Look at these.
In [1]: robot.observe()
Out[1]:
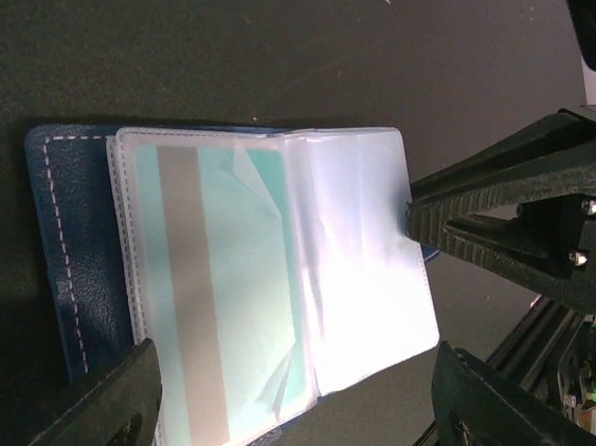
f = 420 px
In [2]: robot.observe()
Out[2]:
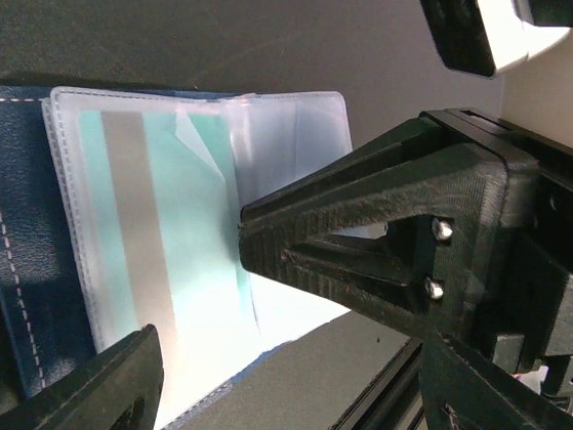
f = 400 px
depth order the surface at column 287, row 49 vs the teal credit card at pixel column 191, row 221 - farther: the surface at column 287, row 49
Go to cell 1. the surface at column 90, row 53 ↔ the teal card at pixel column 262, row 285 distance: 3 inches
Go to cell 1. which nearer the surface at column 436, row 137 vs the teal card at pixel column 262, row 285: the teal card at pixel column 262, row 285
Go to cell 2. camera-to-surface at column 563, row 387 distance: 4 inches
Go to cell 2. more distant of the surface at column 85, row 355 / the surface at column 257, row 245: the surface at column 257, row 245
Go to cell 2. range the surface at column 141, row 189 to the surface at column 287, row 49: 4 inches
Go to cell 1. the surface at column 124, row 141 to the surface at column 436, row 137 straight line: 8 inches
